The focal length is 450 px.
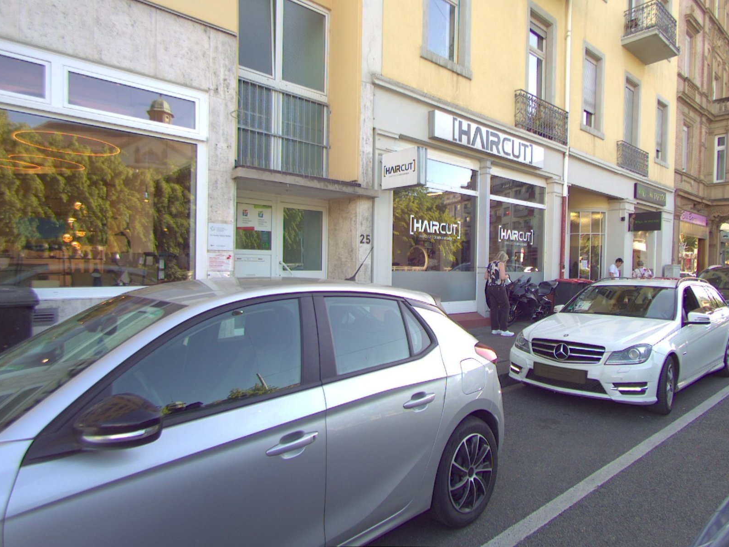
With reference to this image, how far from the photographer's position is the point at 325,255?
27.4ft

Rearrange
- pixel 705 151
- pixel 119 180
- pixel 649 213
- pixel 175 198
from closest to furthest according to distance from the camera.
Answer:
pixel 175 198, pixel 119 180, pixel 649 213, pixel 705 151

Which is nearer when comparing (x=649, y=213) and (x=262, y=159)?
(x=262, y=159)

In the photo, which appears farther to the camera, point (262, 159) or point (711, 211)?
point (711, 211)

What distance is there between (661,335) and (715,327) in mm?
1655

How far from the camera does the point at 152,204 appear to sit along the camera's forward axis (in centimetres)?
851

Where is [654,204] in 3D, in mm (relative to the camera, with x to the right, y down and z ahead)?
(11028, -2524, 16768)

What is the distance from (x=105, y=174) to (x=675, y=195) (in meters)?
19.9

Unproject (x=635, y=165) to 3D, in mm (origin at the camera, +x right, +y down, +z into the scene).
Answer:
(8994, -3439, 14616)

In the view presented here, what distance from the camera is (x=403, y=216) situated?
1541cm

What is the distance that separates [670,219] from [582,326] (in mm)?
15774

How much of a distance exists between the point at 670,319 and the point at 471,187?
541cm

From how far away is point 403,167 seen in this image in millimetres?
7566

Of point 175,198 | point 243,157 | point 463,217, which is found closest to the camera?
point 243,157

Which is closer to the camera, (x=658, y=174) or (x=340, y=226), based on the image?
(x=340, y=226)

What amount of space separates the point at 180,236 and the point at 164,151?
1.74 meters

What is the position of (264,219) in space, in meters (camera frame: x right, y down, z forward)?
(-1.66, -0.87, 7.57)

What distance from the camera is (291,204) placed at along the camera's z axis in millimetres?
7880

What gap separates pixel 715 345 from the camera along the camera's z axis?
5.67 metres

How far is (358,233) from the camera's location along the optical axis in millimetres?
7762

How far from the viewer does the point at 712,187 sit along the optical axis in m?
20.5

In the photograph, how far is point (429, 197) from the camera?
635 inches

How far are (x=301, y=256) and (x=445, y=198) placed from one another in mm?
8478
